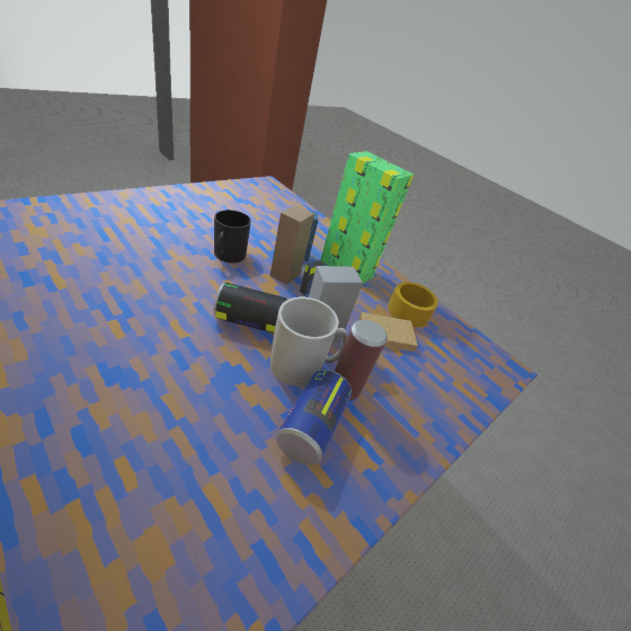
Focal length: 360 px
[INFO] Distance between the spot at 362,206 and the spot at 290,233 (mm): 161 mm
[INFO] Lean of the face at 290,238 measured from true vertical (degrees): 1°
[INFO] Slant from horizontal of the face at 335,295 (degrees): 90°
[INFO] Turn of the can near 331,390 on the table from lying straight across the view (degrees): 66°
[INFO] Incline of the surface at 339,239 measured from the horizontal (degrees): 90°
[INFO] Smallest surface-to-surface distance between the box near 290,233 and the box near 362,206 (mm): 87 mm
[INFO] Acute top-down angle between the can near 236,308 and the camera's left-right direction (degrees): 8°
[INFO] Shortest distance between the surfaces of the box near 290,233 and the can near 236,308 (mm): 102 mm
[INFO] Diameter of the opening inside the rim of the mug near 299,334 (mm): 82 mm
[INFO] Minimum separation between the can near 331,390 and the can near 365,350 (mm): 7 mm
